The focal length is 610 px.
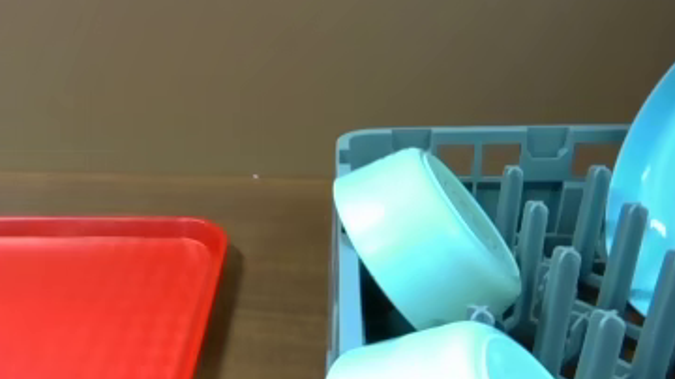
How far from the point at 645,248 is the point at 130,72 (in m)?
0.467

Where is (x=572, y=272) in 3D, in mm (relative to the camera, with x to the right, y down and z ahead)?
(115, 42, 328)

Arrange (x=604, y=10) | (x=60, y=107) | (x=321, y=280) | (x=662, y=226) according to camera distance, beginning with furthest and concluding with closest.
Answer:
(x=60, y=107), (x=604, y=10), (x=321, y=280), (x=662, y=226)

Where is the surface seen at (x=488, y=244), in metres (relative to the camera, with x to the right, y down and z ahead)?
(0.072, 0.027, 0.318)

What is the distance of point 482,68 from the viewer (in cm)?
58.7

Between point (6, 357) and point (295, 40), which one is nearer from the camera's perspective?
point (6, 357)

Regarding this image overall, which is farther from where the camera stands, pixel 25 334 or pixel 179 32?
pixel 179 32

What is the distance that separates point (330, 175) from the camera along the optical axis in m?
0.637

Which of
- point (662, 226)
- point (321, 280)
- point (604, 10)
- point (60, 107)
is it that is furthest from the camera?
point (60, 107)

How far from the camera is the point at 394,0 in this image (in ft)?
1.846

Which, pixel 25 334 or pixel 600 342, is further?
pixel 25 334

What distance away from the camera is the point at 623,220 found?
1.234 feet

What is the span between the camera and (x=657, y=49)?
57.4cm

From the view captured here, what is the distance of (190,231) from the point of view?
512 millimetres

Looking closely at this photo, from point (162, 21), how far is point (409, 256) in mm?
395

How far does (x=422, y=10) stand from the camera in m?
0.566

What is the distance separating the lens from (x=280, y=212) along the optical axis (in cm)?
56.5

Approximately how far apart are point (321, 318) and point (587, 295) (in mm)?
178

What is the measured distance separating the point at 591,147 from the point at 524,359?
289mm

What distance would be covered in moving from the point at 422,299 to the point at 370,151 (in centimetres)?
17.8

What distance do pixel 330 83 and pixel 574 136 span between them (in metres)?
0.227

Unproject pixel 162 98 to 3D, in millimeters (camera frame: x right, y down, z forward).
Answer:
(-182, -95, 611)

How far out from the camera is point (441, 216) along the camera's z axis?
0.304 metres
